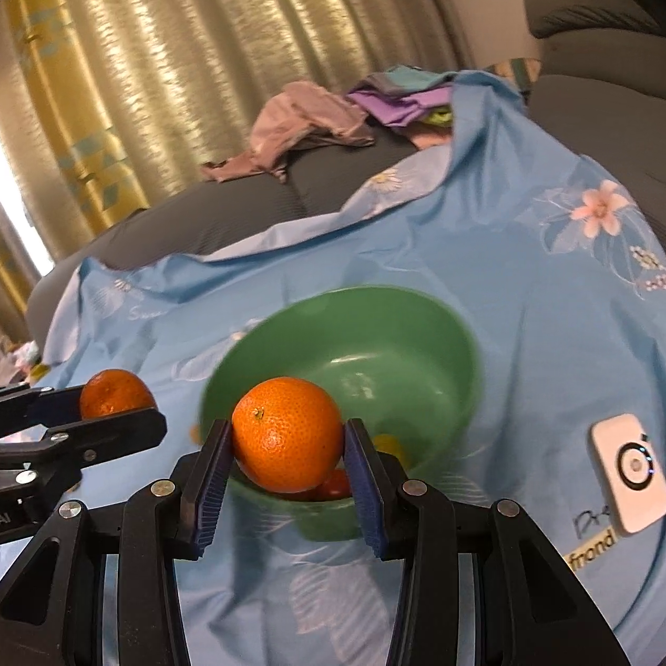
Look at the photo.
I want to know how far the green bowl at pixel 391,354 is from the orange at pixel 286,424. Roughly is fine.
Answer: approx. 8 inches
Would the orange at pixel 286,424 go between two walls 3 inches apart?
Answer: yes
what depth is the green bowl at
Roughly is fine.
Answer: approx. 11 inches
